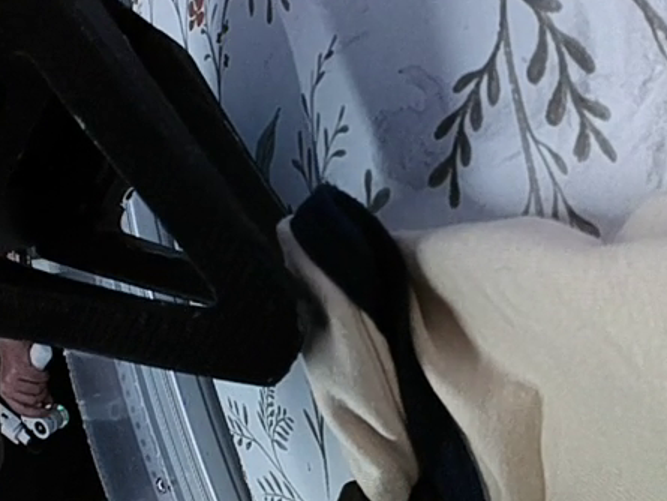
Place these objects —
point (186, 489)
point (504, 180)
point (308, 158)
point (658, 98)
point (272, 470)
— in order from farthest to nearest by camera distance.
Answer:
point (186, 489), point (272, 470), point (308, 158), point (504, 180), point (658, 98)

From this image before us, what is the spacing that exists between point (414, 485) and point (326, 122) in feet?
0.255

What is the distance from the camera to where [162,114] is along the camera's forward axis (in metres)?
0.069

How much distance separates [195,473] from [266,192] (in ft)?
0.579

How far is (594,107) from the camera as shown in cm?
6.3

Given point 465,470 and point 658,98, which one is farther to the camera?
point 465,470

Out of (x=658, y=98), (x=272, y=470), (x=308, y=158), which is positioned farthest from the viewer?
(x=272, y=470)

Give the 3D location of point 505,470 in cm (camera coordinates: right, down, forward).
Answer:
(2.9, 3.8, 7.9)

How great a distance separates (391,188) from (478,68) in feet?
0.097

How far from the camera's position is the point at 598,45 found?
6.1cm

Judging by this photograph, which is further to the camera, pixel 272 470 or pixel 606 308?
pixel 272 470

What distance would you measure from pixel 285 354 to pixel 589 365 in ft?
0.152

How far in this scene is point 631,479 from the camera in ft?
0.206

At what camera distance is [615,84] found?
60 mm

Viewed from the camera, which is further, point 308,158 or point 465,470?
point 308,158

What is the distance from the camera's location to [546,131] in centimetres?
7.0

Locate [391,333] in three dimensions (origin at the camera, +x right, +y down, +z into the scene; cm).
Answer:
(1.0, 1.4, 8.7)

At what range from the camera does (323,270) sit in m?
0.086

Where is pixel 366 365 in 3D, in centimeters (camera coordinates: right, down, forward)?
(0.5, 1.9, 8.5)

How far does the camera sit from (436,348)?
87mm

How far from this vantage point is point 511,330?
7.9cm

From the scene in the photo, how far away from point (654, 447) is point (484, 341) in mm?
34
